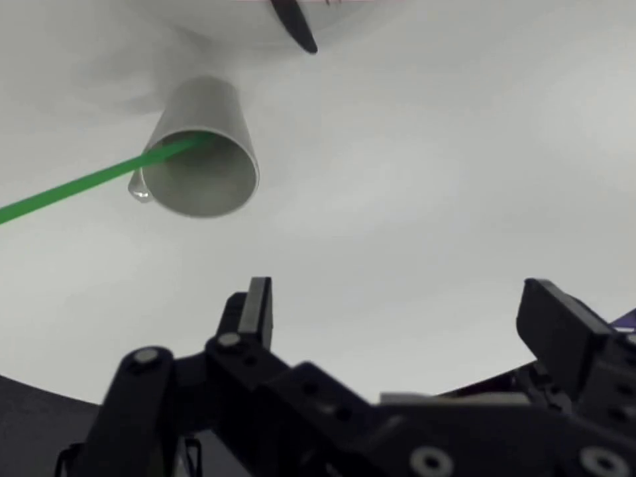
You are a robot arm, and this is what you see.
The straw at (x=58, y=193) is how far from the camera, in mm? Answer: 243
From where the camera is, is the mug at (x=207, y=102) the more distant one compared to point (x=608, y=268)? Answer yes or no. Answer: No
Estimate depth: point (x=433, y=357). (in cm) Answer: 79.7
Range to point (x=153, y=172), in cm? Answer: 35.6
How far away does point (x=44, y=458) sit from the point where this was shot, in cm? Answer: 273.6
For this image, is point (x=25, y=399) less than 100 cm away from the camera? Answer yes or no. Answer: No
